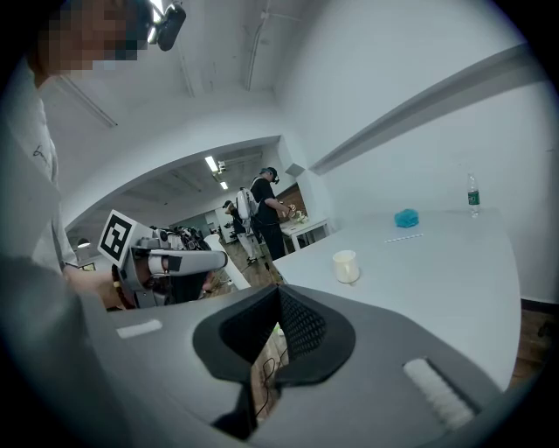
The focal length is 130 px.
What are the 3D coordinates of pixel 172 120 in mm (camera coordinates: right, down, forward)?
(-1622, -1514, 1364)

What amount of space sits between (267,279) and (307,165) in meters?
1.92

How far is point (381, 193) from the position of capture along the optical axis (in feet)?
3.45

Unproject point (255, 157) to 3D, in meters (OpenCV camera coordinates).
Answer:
(-0.774, -1.973, 3.884)

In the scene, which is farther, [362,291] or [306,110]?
[306,110]

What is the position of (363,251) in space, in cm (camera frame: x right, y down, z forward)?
(39.8, 14.6, 55.9)

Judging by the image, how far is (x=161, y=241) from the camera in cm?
16.8

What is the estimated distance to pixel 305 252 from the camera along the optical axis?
82.1 centimetres

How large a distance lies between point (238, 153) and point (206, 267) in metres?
4.74

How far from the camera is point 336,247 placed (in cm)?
72.8

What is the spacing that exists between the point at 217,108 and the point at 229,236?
14.448ft

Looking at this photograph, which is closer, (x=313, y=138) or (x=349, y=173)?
(x=349, y=173)

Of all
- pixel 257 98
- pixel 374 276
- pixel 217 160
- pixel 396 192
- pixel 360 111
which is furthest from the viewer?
pixel 217 160

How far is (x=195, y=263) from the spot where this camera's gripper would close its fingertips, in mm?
108

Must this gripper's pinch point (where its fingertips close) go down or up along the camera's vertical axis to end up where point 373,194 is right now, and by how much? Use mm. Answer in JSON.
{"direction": "up", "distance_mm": 312}

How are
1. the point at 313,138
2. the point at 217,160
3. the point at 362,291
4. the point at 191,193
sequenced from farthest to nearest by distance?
1. the point at 191,193
2. the point at 217,160
3. the point at 313,138
4. the point at 362,291

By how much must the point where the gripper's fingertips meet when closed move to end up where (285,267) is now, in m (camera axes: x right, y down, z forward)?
(0.035, 0.205, 0.600)

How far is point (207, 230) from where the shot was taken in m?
5.02

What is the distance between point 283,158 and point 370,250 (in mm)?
1890

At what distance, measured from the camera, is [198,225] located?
4945 millimetres

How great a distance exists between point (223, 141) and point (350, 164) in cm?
165.0

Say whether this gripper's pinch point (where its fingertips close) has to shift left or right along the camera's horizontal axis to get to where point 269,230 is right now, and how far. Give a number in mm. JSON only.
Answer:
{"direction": "left", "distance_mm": 144}

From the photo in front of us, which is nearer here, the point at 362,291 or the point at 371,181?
the point at 362,291

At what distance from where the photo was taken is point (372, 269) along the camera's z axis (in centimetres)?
41.5

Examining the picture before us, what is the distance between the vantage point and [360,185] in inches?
49.41

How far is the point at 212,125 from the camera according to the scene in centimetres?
153.3

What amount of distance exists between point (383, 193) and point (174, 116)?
291.3cm
